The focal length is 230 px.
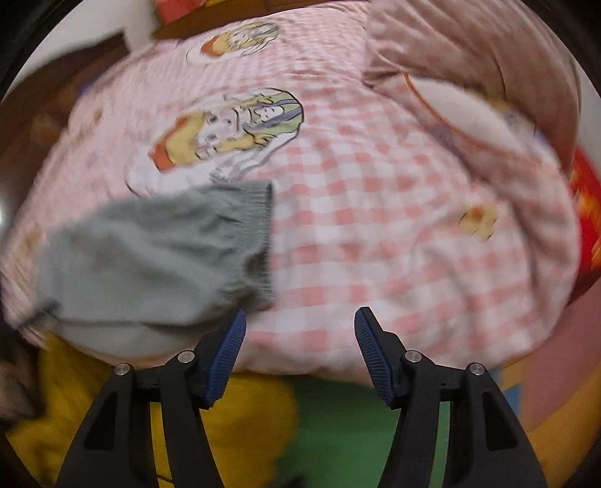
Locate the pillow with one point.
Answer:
[470, 56]

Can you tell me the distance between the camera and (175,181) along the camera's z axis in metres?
0.269

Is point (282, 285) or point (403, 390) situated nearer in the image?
point (403, 390)

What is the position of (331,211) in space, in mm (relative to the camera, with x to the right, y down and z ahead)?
(28, -36, 206)

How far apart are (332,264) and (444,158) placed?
0.196 metres

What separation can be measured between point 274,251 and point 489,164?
25.6 cm

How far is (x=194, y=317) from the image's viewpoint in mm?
171

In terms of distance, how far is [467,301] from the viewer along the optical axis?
0.159 m

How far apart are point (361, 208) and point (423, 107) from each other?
18.8cm

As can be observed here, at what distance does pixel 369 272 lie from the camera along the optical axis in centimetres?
18.5

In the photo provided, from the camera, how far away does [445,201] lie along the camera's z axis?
19.1 centimetres

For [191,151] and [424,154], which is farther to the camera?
[191,151]

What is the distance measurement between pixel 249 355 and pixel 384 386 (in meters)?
0.125

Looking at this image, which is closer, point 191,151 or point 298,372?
point 298,372

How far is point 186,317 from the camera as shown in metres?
0.172

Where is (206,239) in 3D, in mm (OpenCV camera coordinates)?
(-86, -11, 198)

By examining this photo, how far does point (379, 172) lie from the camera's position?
218mm

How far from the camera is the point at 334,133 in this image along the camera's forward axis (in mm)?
259
